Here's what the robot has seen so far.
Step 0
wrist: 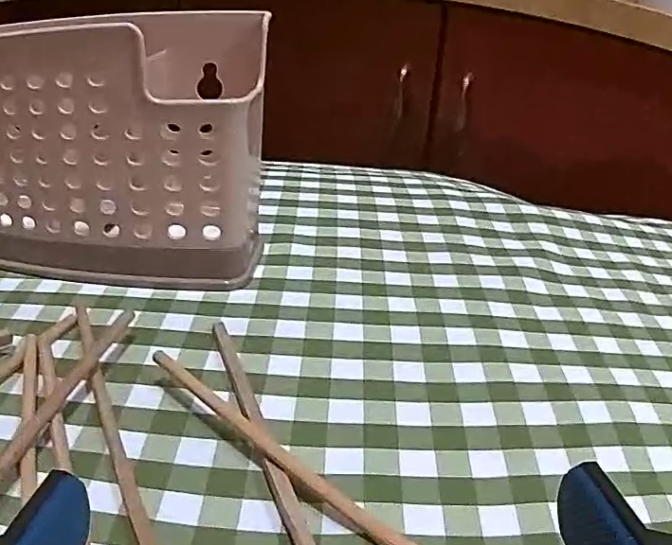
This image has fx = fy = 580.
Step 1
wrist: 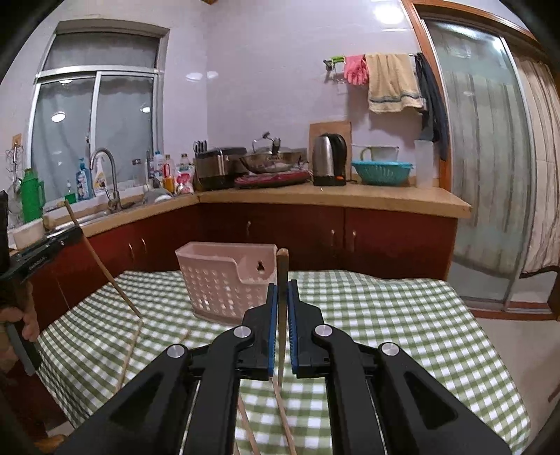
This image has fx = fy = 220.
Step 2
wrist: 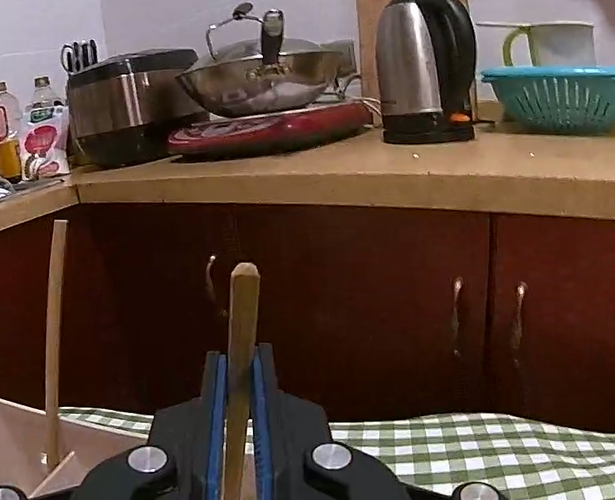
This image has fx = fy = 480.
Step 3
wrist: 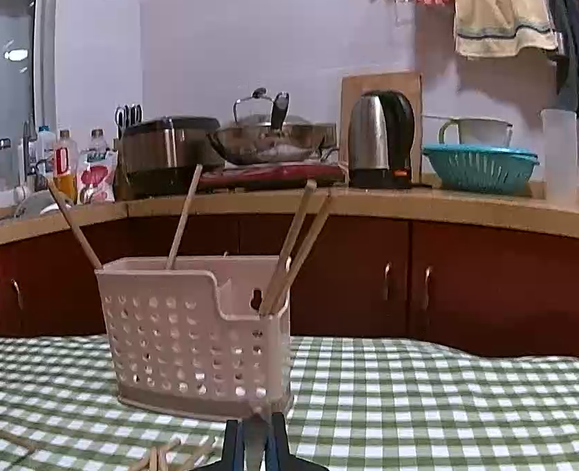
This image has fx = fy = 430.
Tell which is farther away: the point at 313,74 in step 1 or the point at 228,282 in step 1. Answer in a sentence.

Between the point at 313,74 in step 1 and the point at 228,282 in step 1, the greater distance from the camera belongs to the point at 313,74 in step 1.

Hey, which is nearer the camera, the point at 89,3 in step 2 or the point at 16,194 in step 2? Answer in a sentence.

Measured from the camera, the closer of the point at 89,3 in step 2 and the point at 16,194 in step 2 is the point at 16,194 in step 2.

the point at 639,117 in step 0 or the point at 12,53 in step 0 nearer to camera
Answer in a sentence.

Depth-wise, of the point at 639,117 in step 0 and the point at 12,53 in step 0, the nearer is the point at 12,53 in step 0.

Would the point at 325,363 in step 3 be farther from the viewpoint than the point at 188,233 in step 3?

No

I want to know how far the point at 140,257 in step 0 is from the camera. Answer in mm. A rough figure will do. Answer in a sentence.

The distance between the lens and the point at 140,257 in step 0 is 311 mm.

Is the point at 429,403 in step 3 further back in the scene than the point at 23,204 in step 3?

No

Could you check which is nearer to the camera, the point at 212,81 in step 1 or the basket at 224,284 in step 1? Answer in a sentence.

The nearer to the camera, of the point at 212,81 in step 1 and the basket at 224,284 in step 1, is the basket at 224,284 in step 1.

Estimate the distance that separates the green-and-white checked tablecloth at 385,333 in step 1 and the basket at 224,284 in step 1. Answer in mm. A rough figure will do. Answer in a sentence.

The green-and-white checked tablecloth at 385,333 in step 1 and the basket at 224,284 in step 1 are 298 mm apart.

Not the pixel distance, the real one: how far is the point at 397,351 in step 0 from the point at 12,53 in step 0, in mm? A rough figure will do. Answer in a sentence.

The real-world distance between the point at 397,351 in step 0 and the point at 12,53 in step 0 is approximately 252 mm.

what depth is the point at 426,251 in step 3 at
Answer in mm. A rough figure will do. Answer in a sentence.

Relative to the camera, the point at 426,251 in step 3 sits at a depth of 697 mm.

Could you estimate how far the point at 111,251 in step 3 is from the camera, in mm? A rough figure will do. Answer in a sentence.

The depth of the point at 111,251 in step 3 is 1028 mm.

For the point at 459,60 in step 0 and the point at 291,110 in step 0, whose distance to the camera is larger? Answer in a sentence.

Between the point at 459,60 in step 0 and the point at 291,110 in step 0, the more distant from the lens is the point at 291,110 in step 0.

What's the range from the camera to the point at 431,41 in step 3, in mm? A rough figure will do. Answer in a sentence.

Seen from the camera, the point at 431,41 in step 3 lies at a depth of 1153 mm.

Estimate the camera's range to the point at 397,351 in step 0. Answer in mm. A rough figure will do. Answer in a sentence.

The point at 397,351 in step 0 lies at roughly 280 mm from the camera.

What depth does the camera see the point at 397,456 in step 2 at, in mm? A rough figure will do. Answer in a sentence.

The z-distance from the camera to the point at 397,456 in step 2 is 370 mm.

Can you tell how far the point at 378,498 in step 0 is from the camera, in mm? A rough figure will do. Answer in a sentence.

From the lens, the point at 378,498 in step 0 is about 201 mm away.

